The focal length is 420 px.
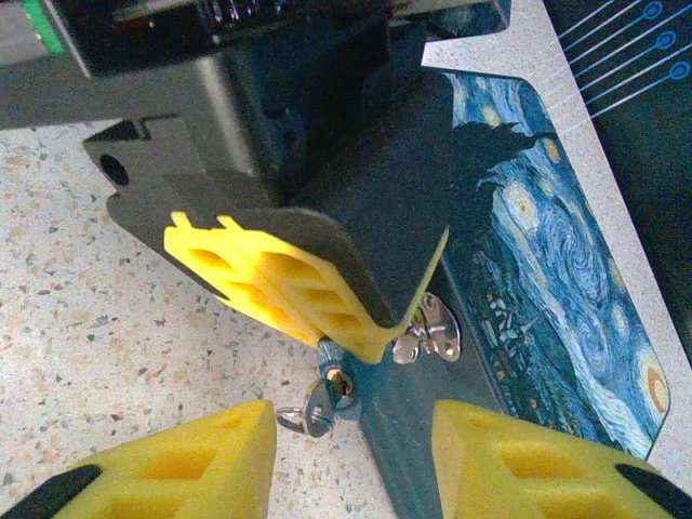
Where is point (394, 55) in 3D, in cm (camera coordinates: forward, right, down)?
(7.8, 0.9, -3.9)

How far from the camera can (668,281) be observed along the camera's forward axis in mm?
475

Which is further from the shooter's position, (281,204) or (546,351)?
(546,351)

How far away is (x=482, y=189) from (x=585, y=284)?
0.229 ft

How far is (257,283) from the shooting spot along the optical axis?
84 mm

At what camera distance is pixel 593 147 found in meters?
0.461

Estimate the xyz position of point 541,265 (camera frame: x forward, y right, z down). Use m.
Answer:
(0.163, 0.075, 0.001)

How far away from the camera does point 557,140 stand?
0.208m

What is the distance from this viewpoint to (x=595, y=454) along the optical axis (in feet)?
0.217

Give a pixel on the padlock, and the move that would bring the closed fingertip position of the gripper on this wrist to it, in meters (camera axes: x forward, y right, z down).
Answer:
(338,381), offset (0.018, -0.004, -0.004)

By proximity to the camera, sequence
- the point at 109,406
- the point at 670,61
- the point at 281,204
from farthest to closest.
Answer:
the point at 670,61 > the point at 109,406 > the point at 281,204

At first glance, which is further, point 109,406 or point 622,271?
point 622,271

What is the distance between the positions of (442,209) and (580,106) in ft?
1.587

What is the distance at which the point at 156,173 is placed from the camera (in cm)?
6.4

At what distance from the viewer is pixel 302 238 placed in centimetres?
6.1

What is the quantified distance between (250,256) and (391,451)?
0.129m

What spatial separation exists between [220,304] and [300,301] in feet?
0.276

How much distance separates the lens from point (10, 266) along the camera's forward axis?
0.125 meters

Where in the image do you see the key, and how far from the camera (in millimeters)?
(313, 413), 103 millimeters
